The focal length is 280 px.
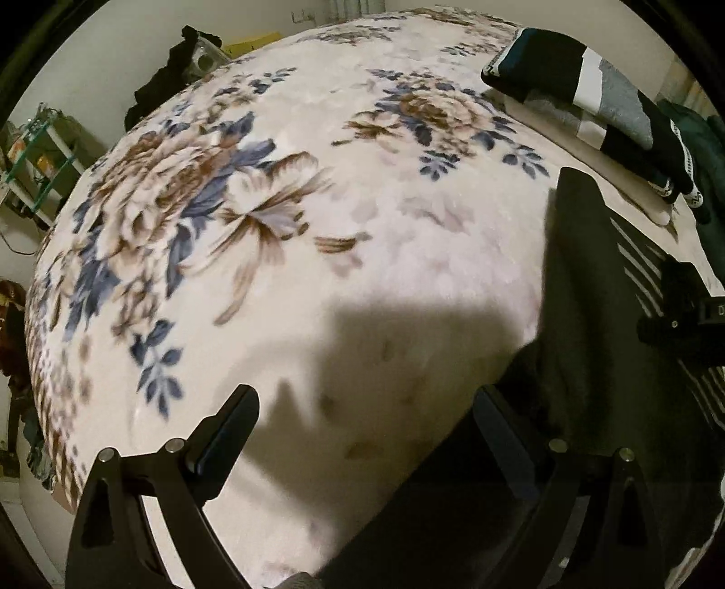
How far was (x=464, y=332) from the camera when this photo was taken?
15.2 cm

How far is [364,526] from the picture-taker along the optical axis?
11.7cm

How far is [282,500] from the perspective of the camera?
12.2cm

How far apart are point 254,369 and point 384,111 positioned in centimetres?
25.8

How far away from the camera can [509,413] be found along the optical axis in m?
0.082

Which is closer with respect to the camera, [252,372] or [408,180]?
[252,372]

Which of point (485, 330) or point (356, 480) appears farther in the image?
point (485, 330)

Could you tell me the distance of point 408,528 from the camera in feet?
0.355

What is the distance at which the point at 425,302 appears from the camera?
159 mm

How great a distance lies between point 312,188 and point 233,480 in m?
0.205

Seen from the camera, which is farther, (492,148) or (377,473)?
(492,148)

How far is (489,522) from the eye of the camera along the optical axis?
10.4 cm

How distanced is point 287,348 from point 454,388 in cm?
9.6

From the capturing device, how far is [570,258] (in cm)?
15.4

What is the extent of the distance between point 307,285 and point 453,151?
0.170m

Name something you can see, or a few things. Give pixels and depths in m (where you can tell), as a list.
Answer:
- green shelf rack (41, 154)
- floral blanket (317, 204): 0.186 m

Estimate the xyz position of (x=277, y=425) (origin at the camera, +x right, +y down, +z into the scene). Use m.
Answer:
(-0.048, 0.066, 0.138)

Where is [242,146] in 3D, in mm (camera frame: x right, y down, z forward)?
(-119, -156, 218)
